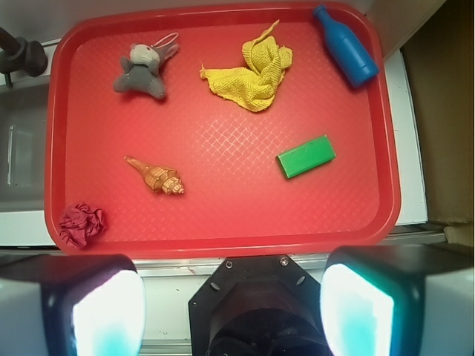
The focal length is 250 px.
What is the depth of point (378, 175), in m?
0.283
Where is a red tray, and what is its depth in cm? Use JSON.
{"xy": [223, 245], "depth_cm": 27.3}
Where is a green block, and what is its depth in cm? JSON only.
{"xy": [305, 156], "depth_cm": 28.0}
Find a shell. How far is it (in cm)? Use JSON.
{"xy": [156, 175], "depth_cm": 27.9}
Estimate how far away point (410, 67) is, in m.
0.300
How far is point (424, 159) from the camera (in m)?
0.289
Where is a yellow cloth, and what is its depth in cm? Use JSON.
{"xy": [253, 70], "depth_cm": 29.7}
